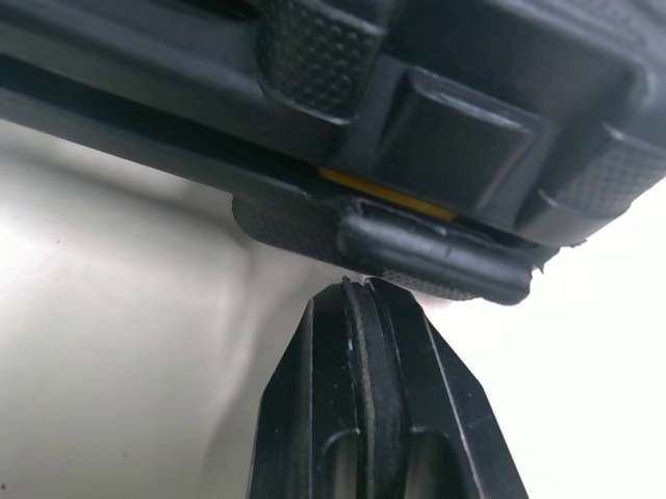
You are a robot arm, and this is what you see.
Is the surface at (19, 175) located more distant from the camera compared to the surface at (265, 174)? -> Yep.
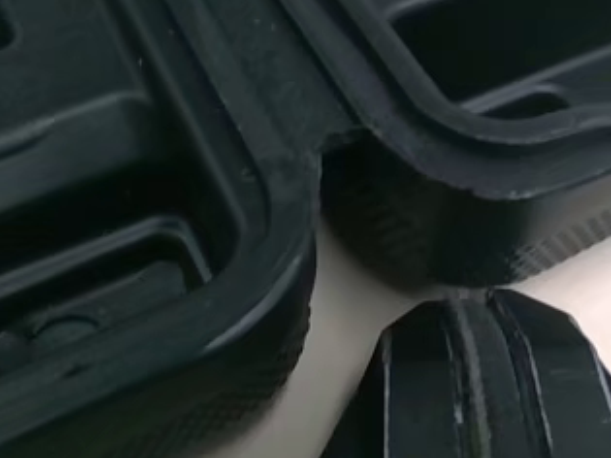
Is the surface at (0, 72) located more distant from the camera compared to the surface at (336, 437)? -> Yep.
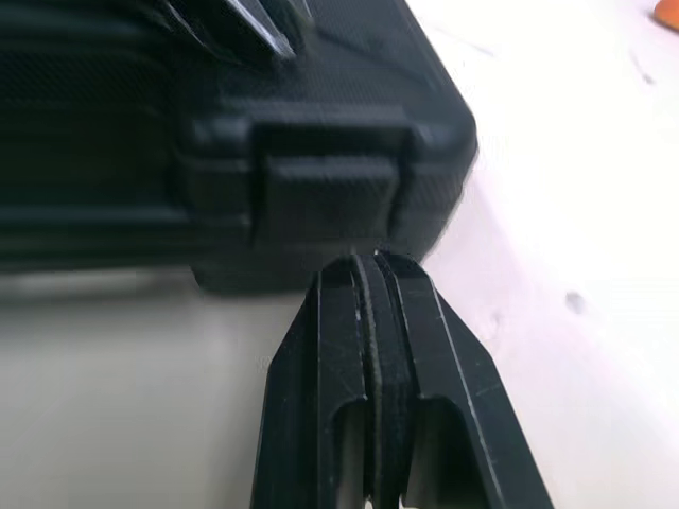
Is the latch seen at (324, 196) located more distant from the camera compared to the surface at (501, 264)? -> Nope.
